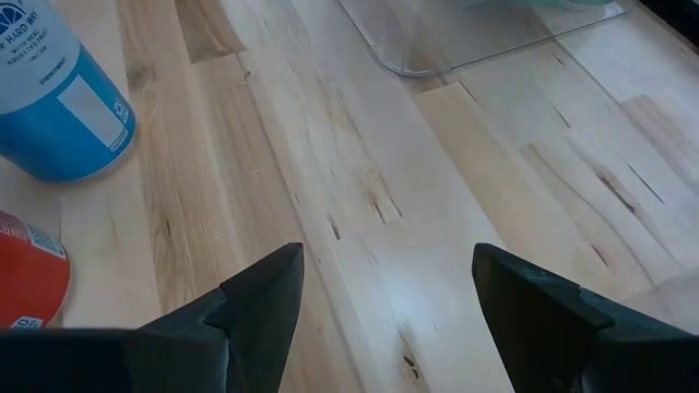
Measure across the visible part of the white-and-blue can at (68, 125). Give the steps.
True size: about 8.0 cm
Opposite edges: (68, 26), (68, 181)
Size in the image = 181 - 26 = 155 px
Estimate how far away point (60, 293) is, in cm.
16.5
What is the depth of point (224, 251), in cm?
18.7
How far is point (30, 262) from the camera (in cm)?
15.0
